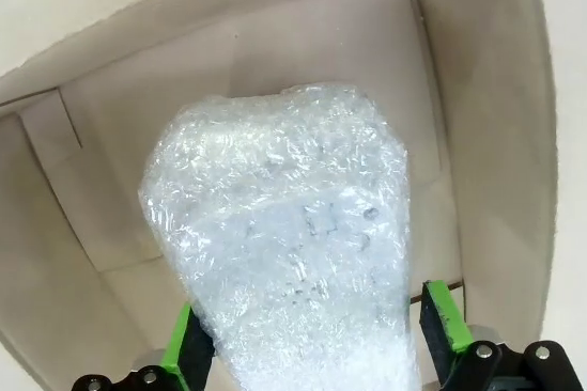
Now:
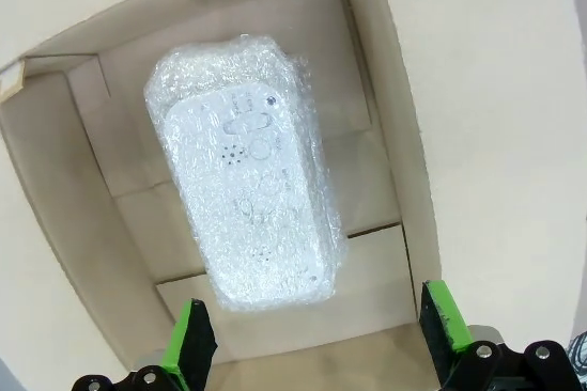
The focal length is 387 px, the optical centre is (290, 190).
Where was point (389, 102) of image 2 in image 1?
[490, 163]
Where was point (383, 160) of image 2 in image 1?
[451, 216]
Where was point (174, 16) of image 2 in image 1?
[171, 31]
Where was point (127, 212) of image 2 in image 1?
[120, 287]
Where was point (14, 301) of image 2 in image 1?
out of view
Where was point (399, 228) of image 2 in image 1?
[460, 289]
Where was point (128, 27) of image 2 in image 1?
[100, 54]
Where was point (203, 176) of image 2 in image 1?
[255, 323]
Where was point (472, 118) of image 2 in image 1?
out of view
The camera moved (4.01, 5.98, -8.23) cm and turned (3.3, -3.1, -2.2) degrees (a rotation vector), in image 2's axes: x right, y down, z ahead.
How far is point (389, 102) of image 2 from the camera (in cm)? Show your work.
In image 1: (490, 163)
Lens distortion: too large to triangulate
Depth ≈ 24.7 cm
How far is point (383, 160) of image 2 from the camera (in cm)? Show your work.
In image 1: (451, 216)
Lens distortion: too large to triangulate
Depth ≈ 31.3 cm
